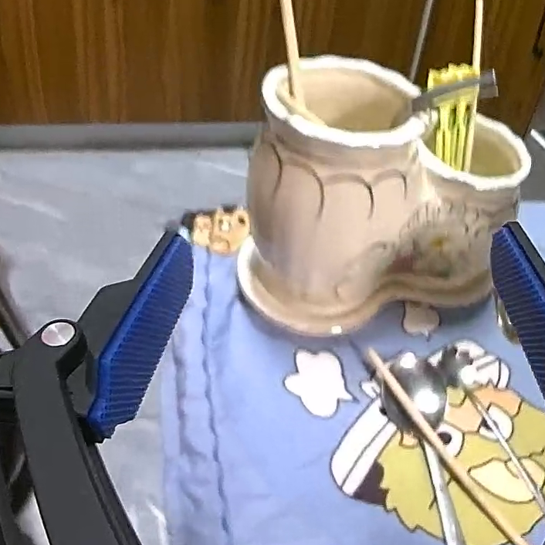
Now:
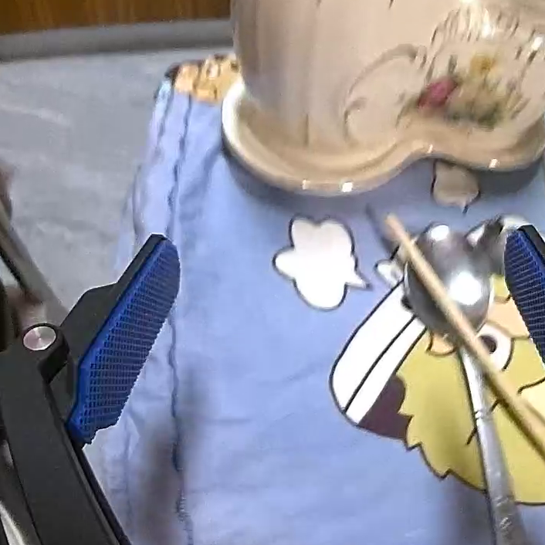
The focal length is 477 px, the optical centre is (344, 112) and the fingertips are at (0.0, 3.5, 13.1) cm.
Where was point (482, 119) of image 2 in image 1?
[439, 274]
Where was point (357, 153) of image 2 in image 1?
[344, 304]
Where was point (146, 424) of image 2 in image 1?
[200, 501]
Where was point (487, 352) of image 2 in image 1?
[443, 444]
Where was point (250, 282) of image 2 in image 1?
[267, 399]
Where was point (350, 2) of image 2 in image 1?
[340, 218]
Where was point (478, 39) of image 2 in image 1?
[435, 225]
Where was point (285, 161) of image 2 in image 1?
[289, 309]
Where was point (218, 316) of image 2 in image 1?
[246, 423]
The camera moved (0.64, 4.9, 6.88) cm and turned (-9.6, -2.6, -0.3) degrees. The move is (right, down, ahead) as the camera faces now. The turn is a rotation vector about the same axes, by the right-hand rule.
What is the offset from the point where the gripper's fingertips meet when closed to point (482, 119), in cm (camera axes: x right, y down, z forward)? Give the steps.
In image 1: (439, 274)
Lens distortion: too large to triangulate
Depth by eye ≈ 22.0 cm
Right of the camera = (x − centre x) × depth / focal length = (482 − 344) × 22.0 / 477 = 6.4 cm
Down from the camera = (y − centre y) × depth / focal length = (119 − 112) × 22.0 / 477 = 0.3 cm
Offset = (right, down, depth) − fingertips = (6.4, 0.3, 22.0) − (0.0, 3.5, 13.1) = (6.4, -3.2, 8.9) cm
If I closed now, would that point be between the fingertips? no
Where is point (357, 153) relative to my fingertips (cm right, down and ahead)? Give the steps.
In image 1: (344, 304)
Lens distortion: too large to triangulate
Depth by eye ≈ 21.1 cm
Right of the camera = (x − centre x) × depth / focal length = (357 − 344) × 21.1 / 477 = 0.6 cm
Down from the camera = (y − centre y) × depth / focal length = (153 − 112) × 21.1 / 477 = 1.8 cm
Offset = (right, down, depth) − fingertips = (0.6, 1.8, 21.1) − (0.0, 3.5, 13.1) = (0.6, -1.7, 8.0) cm
If I closed now, would that point be between the fingertips? no
